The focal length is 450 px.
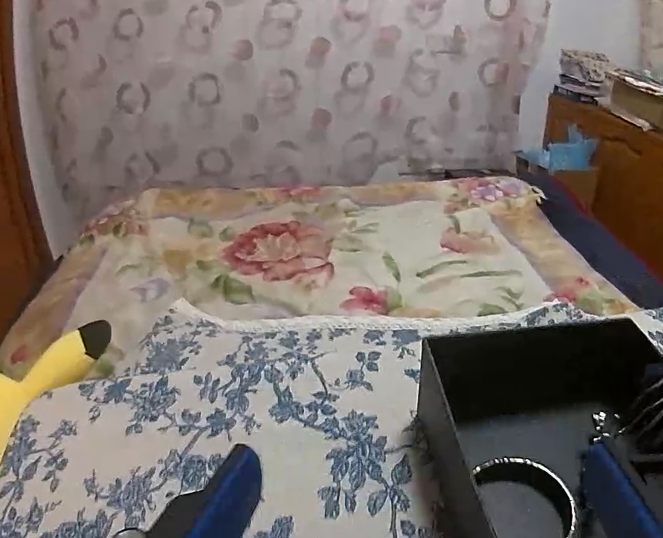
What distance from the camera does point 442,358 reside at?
218 mm

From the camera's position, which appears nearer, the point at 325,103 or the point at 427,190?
the point at 427,190

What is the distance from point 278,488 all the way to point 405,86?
6.359 ft

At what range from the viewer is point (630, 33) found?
5.402 feet

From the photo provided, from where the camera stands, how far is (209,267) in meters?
0.972

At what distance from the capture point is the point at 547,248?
99.9cm

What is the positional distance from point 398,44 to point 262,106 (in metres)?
0.640

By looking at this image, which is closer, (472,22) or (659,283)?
(659,283)

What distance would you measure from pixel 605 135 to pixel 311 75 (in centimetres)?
127.3

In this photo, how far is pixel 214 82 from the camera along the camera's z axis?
1.757 metres

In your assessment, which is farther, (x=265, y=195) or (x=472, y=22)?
(x=472, y=22)

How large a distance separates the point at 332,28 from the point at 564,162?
1126 mm

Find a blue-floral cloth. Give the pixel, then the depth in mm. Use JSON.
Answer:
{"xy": [295, 412], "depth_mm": 253}

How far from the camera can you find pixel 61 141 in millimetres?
1737

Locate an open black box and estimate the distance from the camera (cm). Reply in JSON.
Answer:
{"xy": [446, 412], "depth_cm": 17.5}

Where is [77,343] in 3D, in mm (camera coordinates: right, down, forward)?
(-334, 82, 509)

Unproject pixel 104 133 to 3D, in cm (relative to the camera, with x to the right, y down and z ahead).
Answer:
(-103.2, -61.7, 176.5)

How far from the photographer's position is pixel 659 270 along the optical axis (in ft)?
4.413

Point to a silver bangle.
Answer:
[527,511]

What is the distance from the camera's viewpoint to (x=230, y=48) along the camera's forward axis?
1.699m
